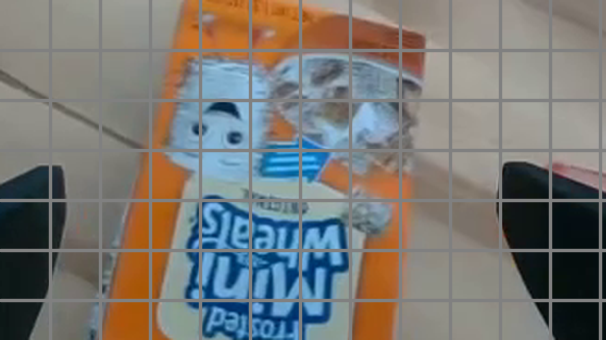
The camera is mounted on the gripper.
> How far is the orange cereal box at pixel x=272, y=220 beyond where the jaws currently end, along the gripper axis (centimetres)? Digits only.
4.2
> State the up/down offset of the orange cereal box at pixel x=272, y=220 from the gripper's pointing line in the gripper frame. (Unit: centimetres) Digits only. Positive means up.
-3.1
